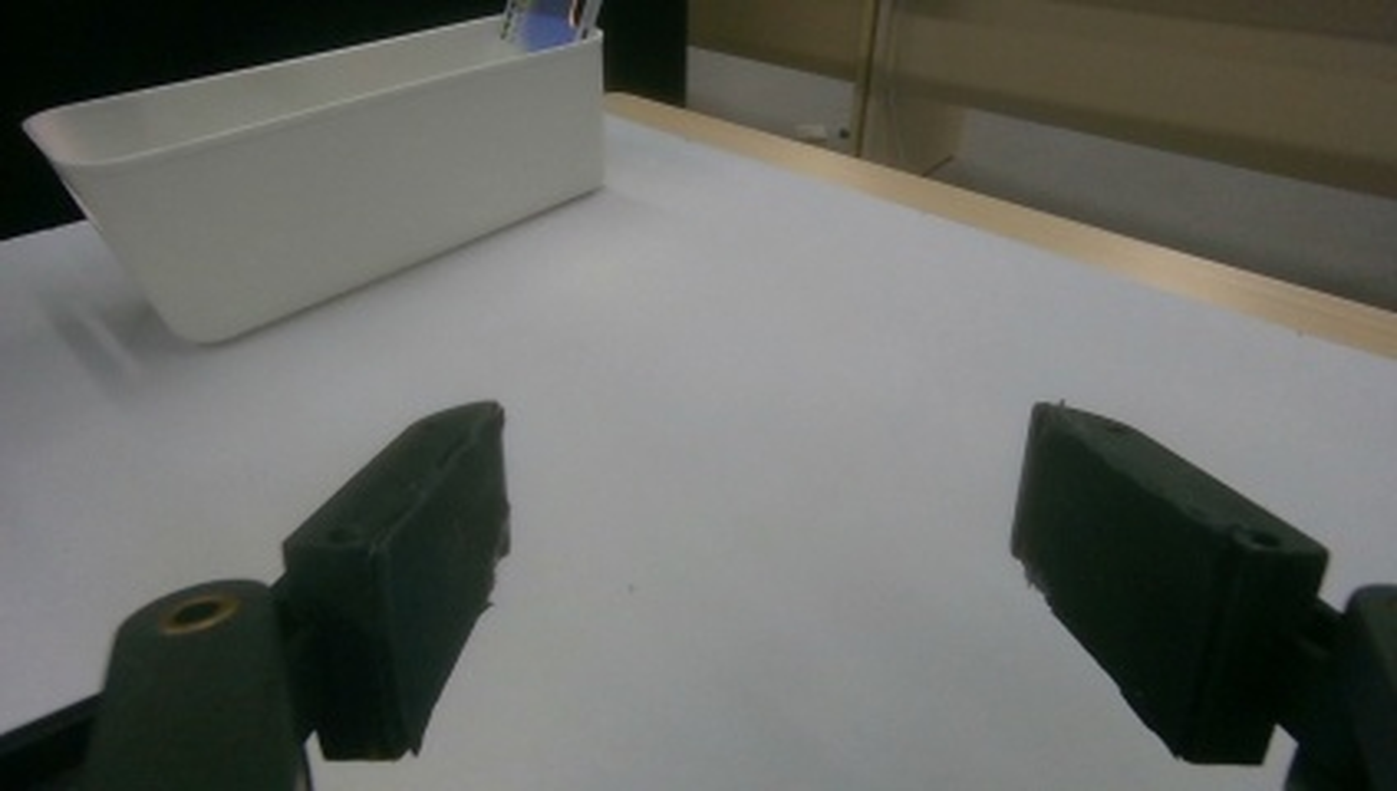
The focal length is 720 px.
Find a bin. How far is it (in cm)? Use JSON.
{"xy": [334, 169], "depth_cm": 33.7}
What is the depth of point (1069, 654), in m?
0.211
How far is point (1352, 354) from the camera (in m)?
0.318
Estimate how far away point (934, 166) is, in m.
2.172
